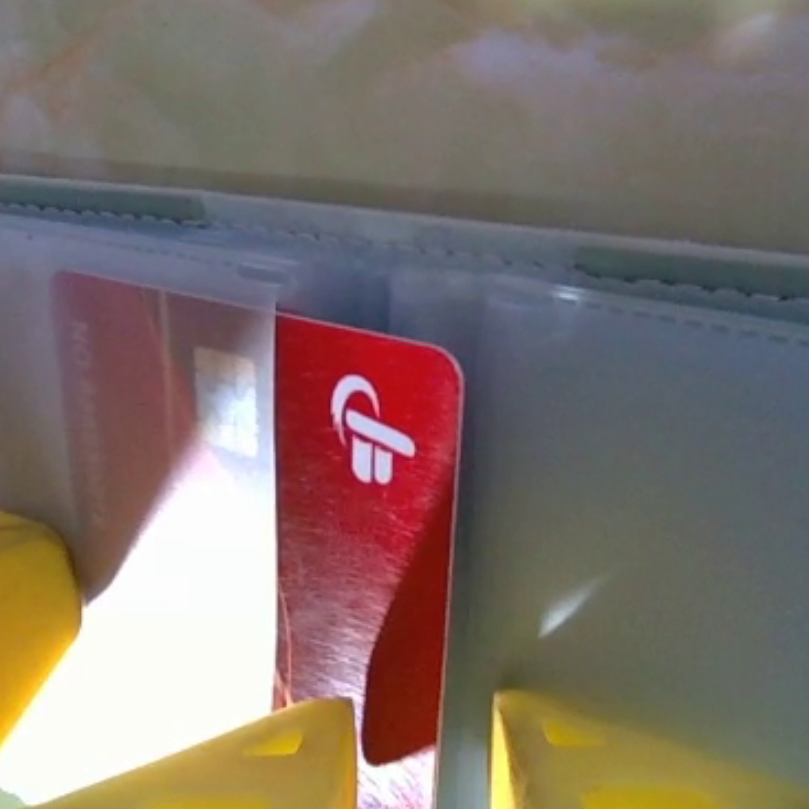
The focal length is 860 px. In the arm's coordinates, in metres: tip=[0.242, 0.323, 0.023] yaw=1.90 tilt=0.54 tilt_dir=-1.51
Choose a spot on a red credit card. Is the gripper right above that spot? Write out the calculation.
Red credit card: pixel (369, 532)
Going straight down, the gripper lands at: (452, 702)
Gap right in the picture ~ -0.010 m
Gap up in the picture ~ 0.019 m
Picture right, in the arm's axes = (cos(yaw), sin(yaw)) = (cos(1.90), sin(1.90)) = (-0.323, 0.946)
Picture up, in the arm's axes = (-sin(yaw), cos(yaw)) = (-0.946, -0.323)
Move = gap right * picture right + gap up * picture up = -0.010 * (-0.323, 0.946) + 0.019 * (-0.946, -0.323) = (-0.015, -0.016) m
New position = tip + move = (0.242, 0.323) + (-0.015, -0.016) = (0.227, 0.307) m
Length of the move = sqrt((-0.015)**2 + (-0.016)**2) = 0.022 m
Lined up (within 0.02 m)? 0.022 >= 0.02, so no
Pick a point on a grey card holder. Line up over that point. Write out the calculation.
Grey card holder: pixel (799, 488)
Going straight down, the gripper lands at: (452, 702)
Gap right in the picture ~ 0.033 m
Gap up in the picture ~ 0.033 m
Picture right, in the arm's axes = (cos(yaw), sin(yaw)) = (cos(1.90), sin(1.90)) = (-0.323, 0.946)
Picture up, in the arm's axes = (-sin(yaw), cos(yaw)) = (-0.946, -0.323)
Move = gap right * picture right + gap up * picture up = 0.033 * (-0.323, 0.946) + 0.033 * (-0.946, -0.323) = (-0.042, 0.021) m
New position = tip + move = (0.242, 0.323) + (-0.042, 0.021) = (0.200, 0.344) m
Length of the move = sqrt((-0.042)**2 + 0.021**2) = 0.047 m
Lined up before the move (within 0.02 m)? 0.047 >= 0.02, so no
